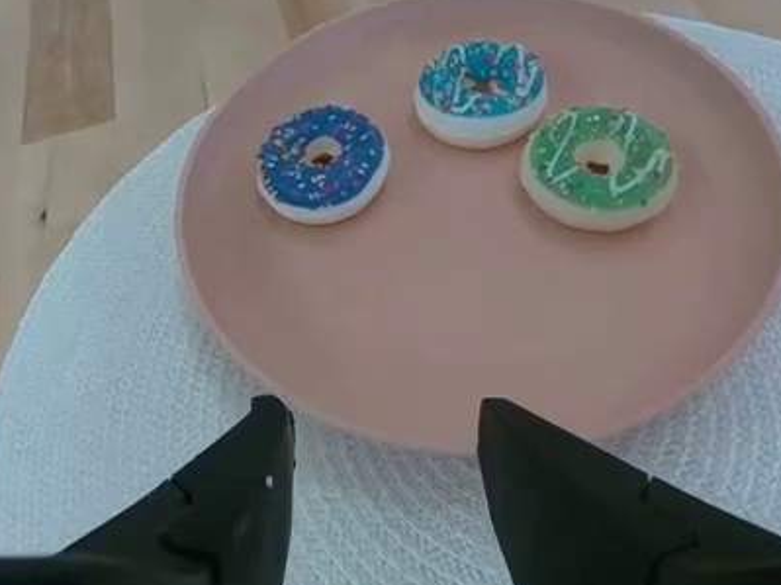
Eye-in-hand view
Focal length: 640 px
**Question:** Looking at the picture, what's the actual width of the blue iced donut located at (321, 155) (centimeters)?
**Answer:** Approximately 4.8cm

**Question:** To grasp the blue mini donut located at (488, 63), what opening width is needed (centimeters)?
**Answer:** Approximately 4.5cm

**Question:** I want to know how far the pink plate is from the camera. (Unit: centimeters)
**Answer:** Approximately 20.9cm

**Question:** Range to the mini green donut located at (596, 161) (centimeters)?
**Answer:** Approximately 21.4cm

